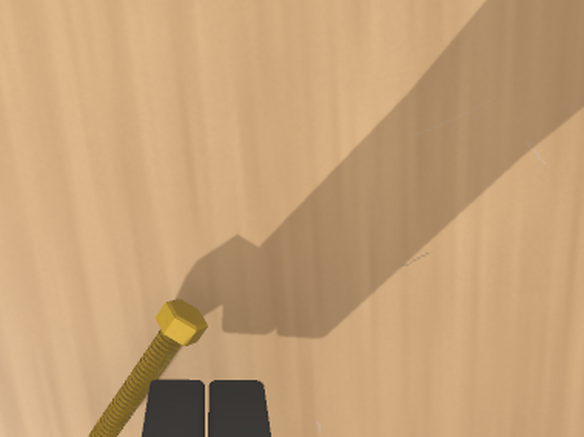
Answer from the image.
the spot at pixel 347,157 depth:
109 mm.
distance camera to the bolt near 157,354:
110 mm.
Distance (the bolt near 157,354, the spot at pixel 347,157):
48 mm.
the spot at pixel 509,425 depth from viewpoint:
128 mm.
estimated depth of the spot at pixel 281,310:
116 mm.
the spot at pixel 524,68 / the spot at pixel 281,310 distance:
58 mm.
